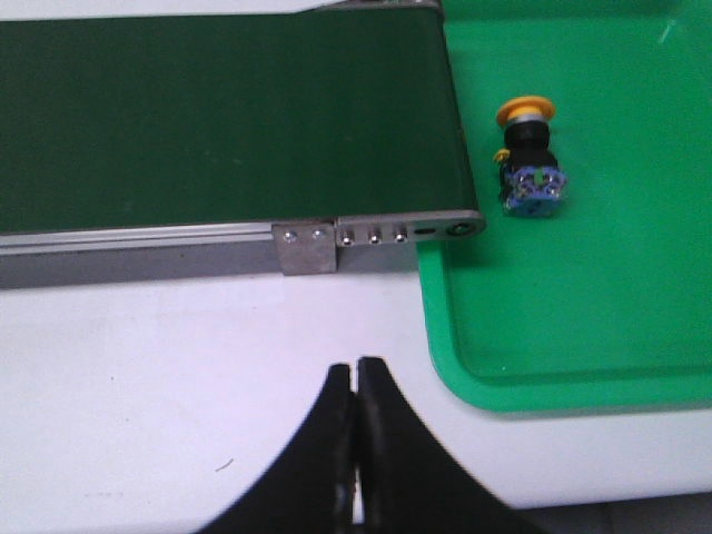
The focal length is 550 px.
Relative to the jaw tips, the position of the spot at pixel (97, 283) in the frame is higher.
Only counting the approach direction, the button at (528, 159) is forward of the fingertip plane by 248 mm.
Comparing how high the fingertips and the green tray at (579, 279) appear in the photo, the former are lower.
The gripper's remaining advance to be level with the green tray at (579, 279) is 223 mm.
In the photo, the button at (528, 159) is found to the right of the gripper.
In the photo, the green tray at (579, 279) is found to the right of the gripper.
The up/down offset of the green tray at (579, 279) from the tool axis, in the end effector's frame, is 66 mm down.
